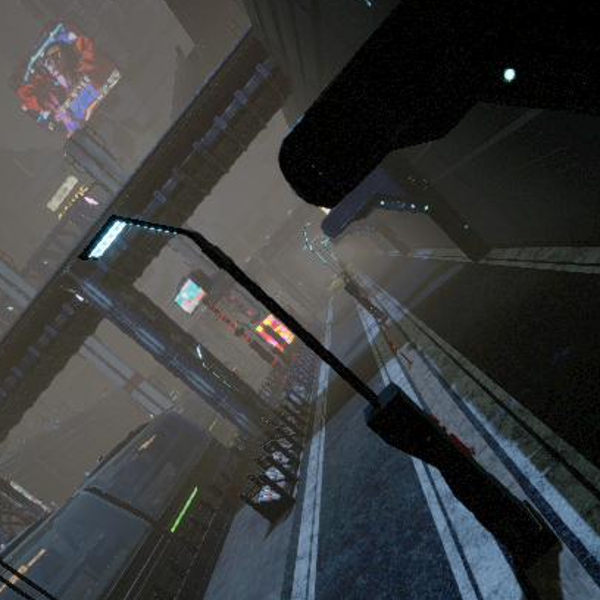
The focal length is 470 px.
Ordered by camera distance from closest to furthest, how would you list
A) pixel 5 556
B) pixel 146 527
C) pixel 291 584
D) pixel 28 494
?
pixel 291 584, pixel 5 556, pixel 146 527, pixel 28 494

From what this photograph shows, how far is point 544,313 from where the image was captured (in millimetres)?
9162

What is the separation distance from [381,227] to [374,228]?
53 centimetres

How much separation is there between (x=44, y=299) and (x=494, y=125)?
2030 cm

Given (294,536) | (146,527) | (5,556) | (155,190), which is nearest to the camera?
(294,536)

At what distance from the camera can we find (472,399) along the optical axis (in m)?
8.85

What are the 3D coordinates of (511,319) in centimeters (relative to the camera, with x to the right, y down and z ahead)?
(480, 48, 1030)

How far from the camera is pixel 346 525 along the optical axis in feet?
29.6

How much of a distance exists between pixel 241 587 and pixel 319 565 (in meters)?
3.61

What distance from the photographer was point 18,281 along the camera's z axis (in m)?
47.2

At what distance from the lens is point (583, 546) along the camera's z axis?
435 cm

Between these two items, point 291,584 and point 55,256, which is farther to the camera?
point 55,256

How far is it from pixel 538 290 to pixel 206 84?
16037 mm

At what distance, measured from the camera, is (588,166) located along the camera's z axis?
26.4 feet

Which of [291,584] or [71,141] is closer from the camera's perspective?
[291,584]

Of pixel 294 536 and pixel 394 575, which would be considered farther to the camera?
pixel 294 536

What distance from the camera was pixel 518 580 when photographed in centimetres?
467

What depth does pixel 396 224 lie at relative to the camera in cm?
3205

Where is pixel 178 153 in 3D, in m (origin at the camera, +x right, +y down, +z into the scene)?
(-4.94, -5.91, 21.42)

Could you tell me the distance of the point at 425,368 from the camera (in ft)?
40.6

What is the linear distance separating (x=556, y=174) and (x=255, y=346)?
23453 millimetres

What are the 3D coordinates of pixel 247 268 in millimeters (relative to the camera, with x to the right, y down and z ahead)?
(-7366, -4112, 72036)

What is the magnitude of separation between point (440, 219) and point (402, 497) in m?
10.9
